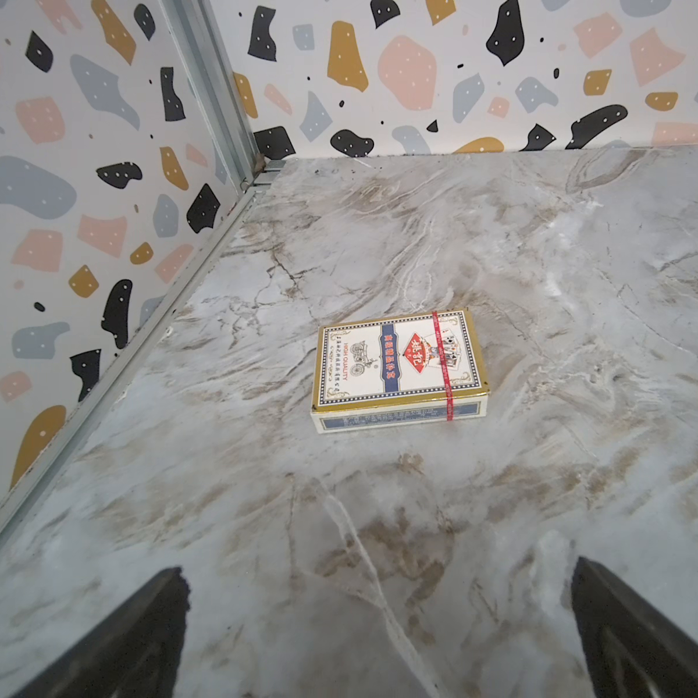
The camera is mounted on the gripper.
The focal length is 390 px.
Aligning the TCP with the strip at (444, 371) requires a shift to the right.
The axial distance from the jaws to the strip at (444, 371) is 4.6 inches.
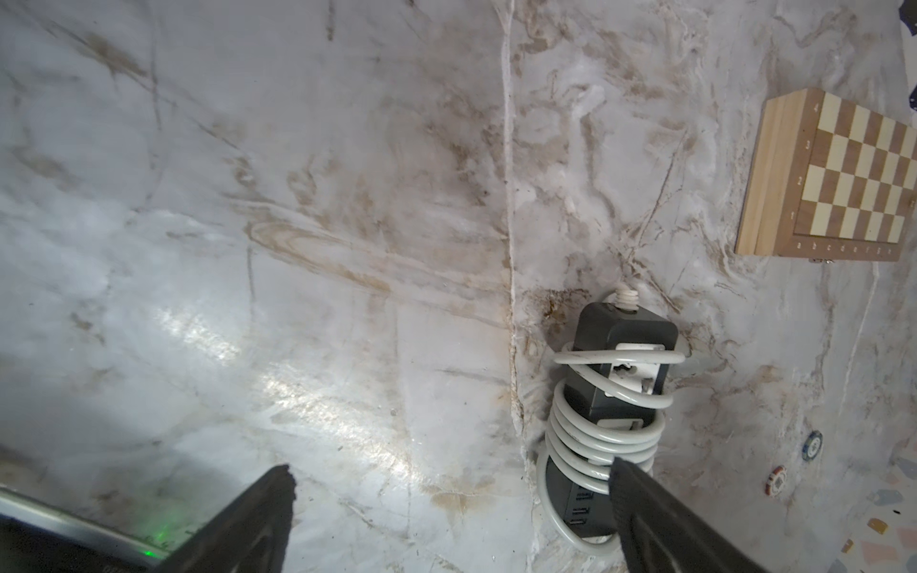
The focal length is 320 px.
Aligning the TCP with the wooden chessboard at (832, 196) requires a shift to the right.
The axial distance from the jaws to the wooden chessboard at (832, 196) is 9.1 inches.
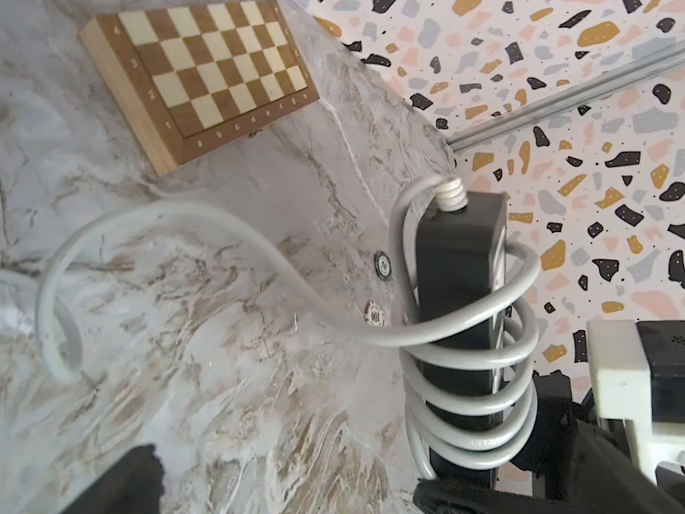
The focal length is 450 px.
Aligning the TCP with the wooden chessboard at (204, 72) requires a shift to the left.
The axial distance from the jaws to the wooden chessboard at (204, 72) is 14.5 inches.
